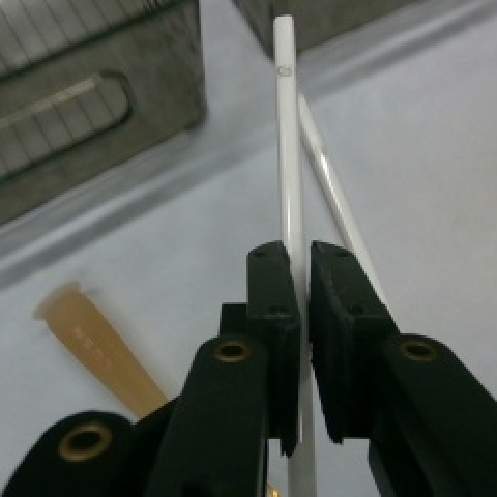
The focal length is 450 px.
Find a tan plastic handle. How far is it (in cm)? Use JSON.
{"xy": [81, 328], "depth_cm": 16.6}
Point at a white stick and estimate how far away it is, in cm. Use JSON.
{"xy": [313, 145], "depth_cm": 20.7}
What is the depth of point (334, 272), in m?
0.088
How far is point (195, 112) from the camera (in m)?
0.195
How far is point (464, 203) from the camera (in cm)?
20.3
